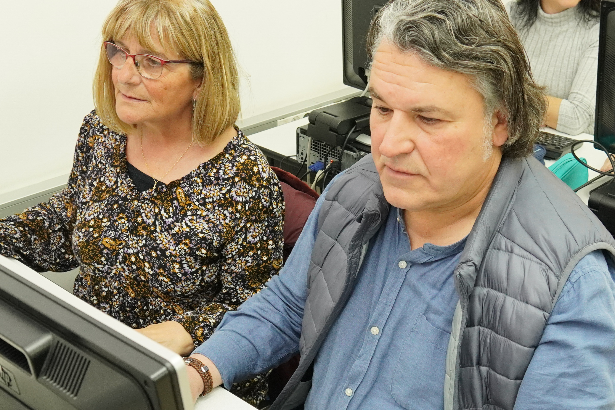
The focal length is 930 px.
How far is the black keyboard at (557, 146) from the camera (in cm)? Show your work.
Edge pixels: (538, 133), (577, 144)
Real span: about 11.1 cm
Apparent span = sqrt((577 - 538)^2 + (144 - 133)^2) = 41 px
Depth = focal length * real span / apparent span = 930 * 11.1 / 41 = 251.8 cm
